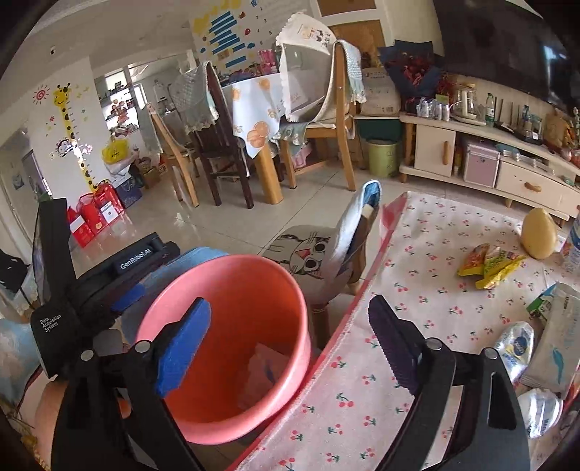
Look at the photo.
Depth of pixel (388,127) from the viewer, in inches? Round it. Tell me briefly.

Relative to the camera, pixel (388,127) sits at a depth of 46 in.

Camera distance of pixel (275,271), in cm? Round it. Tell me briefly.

The camera sees pixel (275,271) at a depth of 25 cm.

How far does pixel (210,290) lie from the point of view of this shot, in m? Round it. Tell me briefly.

From the lens, pixel (210,290) is about 0.29 m away.

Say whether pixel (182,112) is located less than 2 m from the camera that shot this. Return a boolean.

true

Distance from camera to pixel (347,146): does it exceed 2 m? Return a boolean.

false

